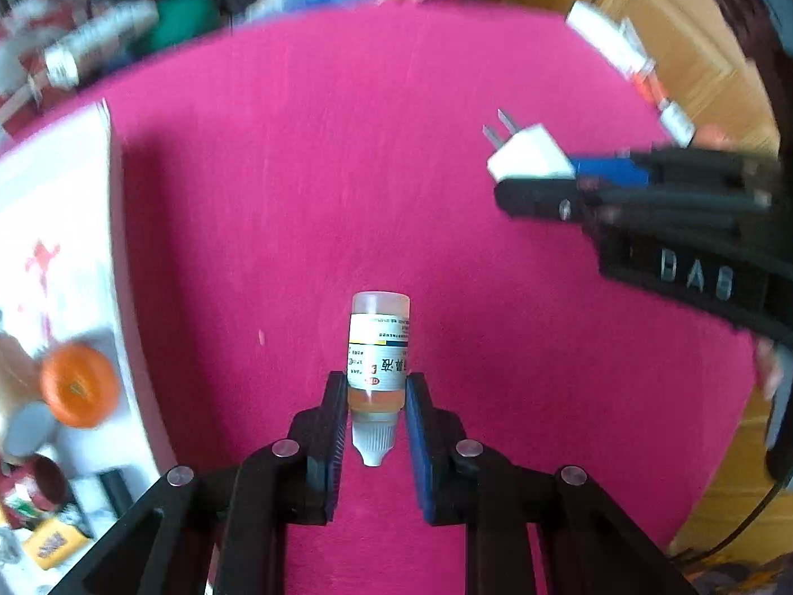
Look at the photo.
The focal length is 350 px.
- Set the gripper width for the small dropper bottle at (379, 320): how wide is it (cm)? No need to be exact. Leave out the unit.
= 2
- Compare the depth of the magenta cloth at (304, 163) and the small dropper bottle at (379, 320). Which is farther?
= magenta cloth
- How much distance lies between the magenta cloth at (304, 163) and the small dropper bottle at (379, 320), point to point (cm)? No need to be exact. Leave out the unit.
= 14
